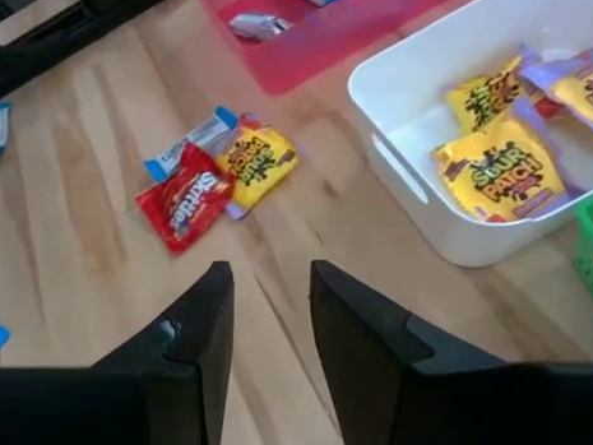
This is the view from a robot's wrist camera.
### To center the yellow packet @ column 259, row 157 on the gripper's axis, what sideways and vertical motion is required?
Right by 0.4 cm, then down by 2.1 cm

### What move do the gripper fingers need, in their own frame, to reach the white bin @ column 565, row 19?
Right by 22.4 cm, then up by 8.3 cm, then forward by 23.1 cm

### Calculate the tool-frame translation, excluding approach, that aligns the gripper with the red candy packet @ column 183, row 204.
Left by 5.9 cm, then down by 5.8 cm

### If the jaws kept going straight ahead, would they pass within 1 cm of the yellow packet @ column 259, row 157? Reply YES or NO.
NO

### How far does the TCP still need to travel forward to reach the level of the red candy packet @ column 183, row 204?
22.8 cm

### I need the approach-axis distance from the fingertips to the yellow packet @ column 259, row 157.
23.9 cm

